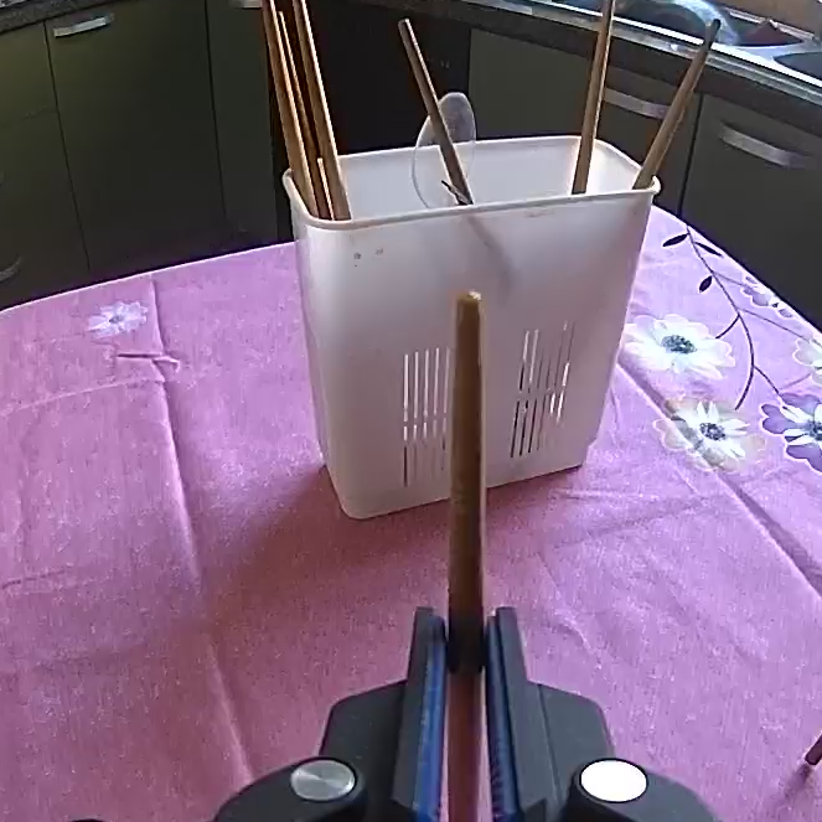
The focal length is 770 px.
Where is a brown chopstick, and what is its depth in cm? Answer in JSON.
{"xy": [663, 140], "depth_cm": 28.8}
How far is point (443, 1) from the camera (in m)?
1.04
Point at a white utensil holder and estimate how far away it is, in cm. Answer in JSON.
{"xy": [546, 258], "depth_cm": 29.2}
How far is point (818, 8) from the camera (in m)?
0.95
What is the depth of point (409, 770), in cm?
8.1
